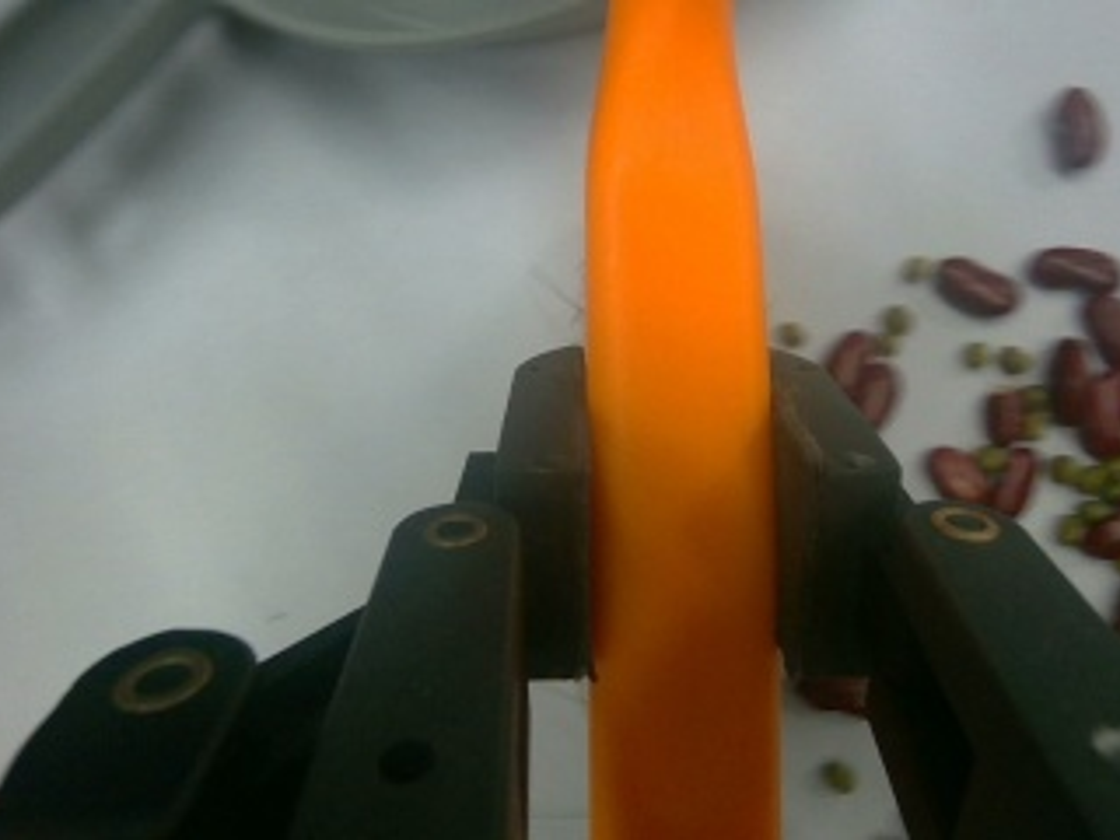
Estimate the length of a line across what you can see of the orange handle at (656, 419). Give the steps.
Physical size ≈ 1.9 cm
Endpoints: (593, 420), (768, 419)
Size in the image = √((768 − 593)² + (420 − 419)²) = 175 px
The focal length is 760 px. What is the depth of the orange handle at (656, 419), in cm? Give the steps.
Distance = focal length × physical size / size in the image = 760 × 1.9 / 175 = 8.3 cm
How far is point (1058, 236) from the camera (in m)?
0.145
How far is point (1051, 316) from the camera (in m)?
0.144
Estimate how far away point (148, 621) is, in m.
0.178
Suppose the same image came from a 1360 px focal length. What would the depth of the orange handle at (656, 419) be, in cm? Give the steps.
Distance = focal length × physical size / size in the image = 1360 × 1.9 / 175 = 14.8 cm
